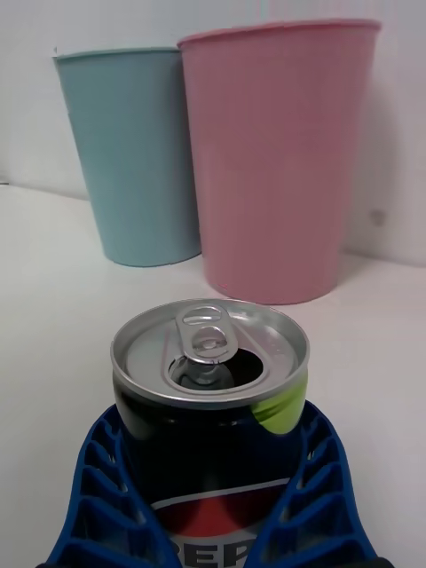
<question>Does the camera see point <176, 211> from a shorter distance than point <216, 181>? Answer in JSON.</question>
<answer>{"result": false}</answer>
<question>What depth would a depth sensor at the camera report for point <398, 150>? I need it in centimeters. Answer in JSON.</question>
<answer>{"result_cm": 35.1}</answer>
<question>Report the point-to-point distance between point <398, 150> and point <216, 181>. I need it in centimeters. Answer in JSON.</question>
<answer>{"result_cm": 19.8}</answer>
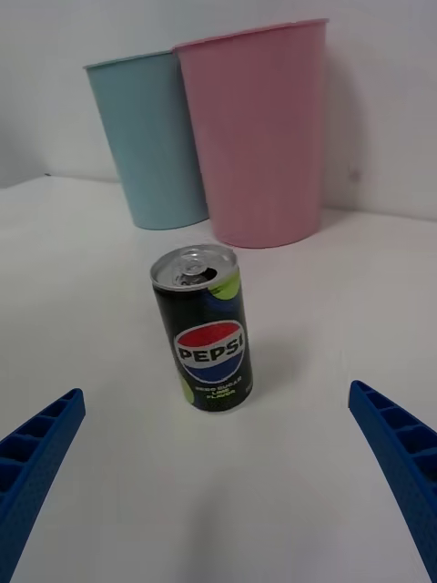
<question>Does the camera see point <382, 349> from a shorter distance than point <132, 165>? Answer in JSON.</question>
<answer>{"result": true}</answer>
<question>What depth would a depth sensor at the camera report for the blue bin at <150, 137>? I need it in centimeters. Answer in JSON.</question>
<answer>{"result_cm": 46.8}</answer>
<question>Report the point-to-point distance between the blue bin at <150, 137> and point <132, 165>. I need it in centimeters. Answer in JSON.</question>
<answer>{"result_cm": 5.0}</answer>
